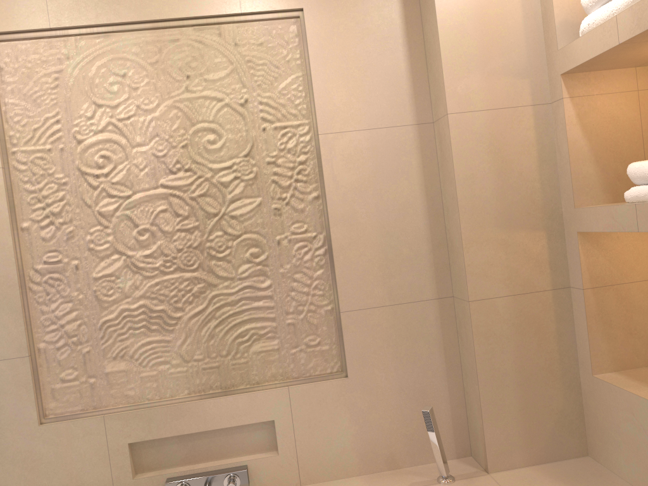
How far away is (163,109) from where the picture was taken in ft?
6.41

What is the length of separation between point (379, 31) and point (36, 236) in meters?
1.39

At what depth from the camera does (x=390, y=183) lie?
2026 millimetres

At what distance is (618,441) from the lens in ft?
5.86

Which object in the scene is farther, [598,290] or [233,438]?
[233,438]

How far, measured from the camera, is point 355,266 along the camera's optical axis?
2.02 m

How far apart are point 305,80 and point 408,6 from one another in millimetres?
459

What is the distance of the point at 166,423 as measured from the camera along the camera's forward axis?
6.41 ft

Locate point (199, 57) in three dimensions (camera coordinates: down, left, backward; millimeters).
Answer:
(-650, 438, -1964)

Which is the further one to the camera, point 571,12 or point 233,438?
point 233,438

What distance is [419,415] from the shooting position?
2.06 meters

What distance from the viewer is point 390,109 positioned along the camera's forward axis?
202cm

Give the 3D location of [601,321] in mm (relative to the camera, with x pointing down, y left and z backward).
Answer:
(265, -934, -1888)

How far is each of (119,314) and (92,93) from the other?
77 cm

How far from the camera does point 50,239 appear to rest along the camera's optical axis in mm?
1922

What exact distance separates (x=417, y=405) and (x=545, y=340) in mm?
508

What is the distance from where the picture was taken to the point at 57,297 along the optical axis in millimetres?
1928

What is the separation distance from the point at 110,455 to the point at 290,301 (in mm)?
811

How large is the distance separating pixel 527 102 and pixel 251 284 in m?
1.15

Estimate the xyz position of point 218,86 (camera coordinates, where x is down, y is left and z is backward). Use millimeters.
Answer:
(-551, 373, -1975)
